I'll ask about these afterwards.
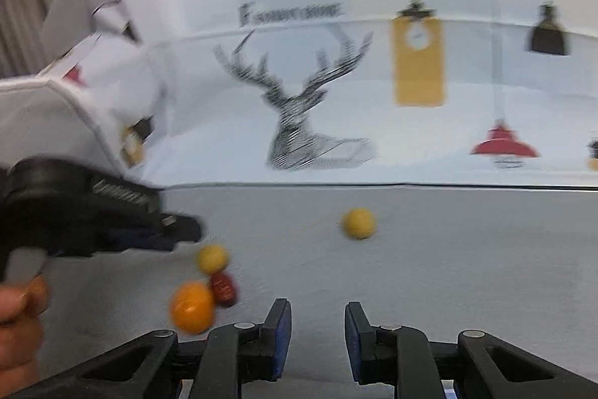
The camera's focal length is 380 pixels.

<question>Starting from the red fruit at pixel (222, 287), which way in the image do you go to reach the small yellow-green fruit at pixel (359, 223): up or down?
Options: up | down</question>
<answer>up</answer>
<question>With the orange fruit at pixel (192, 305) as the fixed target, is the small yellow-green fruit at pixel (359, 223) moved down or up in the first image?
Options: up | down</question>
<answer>down</answer>
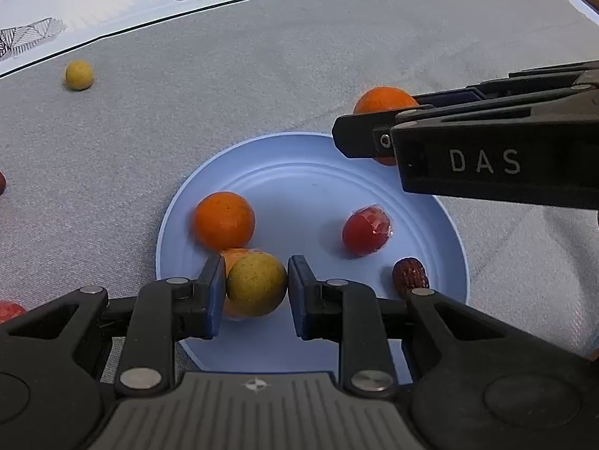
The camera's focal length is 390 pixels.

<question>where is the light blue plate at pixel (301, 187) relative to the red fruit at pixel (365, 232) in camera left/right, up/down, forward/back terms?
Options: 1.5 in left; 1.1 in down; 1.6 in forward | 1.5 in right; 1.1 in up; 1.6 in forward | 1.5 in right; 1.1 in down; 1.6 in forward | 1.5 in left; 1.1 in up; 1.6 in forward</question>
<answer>1.5 in left; 1.1 in up; 1.6 in forward</answer>
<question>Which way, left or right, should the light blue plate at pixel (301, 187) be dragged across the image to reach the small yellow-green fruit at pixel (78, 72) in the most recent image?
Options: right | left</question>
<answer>left</answer>
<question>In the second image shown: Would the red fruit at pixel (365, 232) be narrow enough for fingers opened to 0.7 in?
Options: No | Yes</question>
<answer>No</answer>
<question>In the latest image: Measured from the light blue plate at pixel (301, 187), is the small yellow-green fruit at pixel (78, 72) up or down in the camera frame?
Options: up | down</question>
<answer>up</answer>
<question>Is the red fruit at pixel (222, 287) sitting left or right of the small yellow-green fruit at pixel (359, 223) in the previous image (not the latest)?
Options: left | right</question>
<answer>left</answer>
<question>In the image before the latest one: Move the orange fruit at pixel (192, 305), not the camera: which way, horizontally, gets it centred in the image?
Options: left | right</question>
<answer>right</answer>
